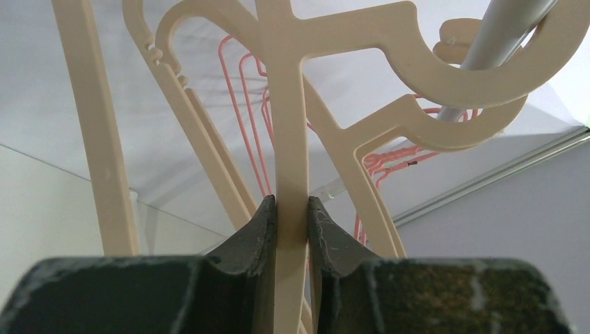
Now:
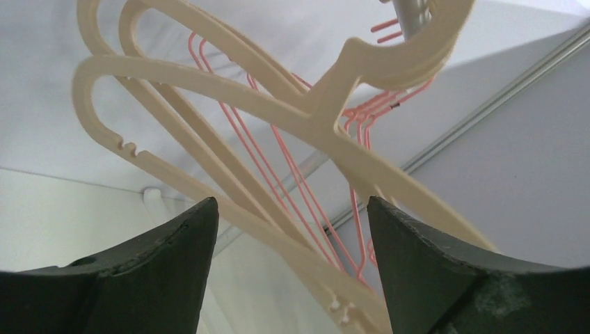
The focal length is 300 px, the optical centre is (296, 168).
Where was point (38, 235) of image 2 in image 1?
out of view
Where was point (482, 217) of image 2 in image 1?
hidden
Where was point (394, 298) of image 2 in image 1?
on the gripper
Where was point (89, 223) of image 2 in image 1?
[50, 210]
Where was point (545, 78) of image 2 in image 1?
[530, 171]
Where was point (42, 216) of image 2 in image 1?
out of view
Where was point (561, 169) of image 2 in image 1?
[533, 259]
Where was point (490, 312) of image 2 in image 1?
on the gripper
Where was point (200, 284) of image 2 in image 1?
on the gripper
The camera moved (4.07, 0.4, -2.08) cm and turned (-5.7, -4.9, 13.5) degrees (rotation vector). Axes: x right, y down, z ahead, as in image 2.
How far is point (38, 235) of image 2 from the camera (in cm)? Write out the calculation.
In image 1: out of view, so can't triangulate
Estimated depth ~ 44.2 cm
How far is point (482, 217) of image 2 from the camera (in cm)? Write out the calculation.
In image 1: hidden, so can't triangulate
Estimated depth ~ 79.6 cm
